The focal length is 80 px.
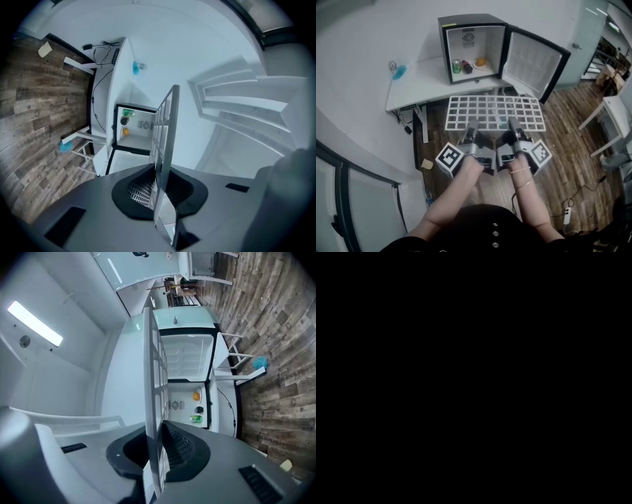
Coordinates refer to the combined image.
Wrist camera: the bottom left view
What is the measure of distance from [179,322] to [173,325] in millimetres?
194

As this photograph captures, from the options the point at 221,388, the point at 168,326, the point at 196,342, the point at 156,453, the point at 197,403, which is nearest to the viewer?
the point at 156,453

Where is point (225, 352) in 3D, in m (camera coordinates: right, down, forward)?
(0.824, -0.327, 0.804)

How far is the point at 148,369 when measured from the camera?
0.076 meters

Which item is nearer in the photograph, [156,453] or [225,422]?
[156,453]

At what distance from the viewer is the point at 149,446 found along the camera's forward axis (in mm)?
68

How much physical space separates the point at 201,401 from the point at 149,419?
733 millimetres

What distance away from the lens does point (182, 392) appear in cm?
85.1

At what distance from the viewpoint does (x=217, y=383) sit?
3.494 ft

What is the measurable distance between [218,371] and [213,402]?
834 mm

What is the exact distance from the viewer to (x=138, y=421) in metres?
1.125

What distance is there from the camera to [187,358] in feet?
1.755

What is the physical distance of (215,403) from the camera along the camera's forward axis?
51.2cm

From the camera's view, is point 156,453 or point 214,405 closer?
point 156,453

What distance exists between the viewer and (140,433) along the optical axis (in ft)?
0.216

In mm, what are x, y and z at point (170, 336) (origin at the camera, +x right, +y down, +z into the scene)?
(74, -251, 465)

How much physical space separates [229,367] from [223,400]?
0.565 m

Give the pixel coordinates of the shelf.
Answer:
[152,395]
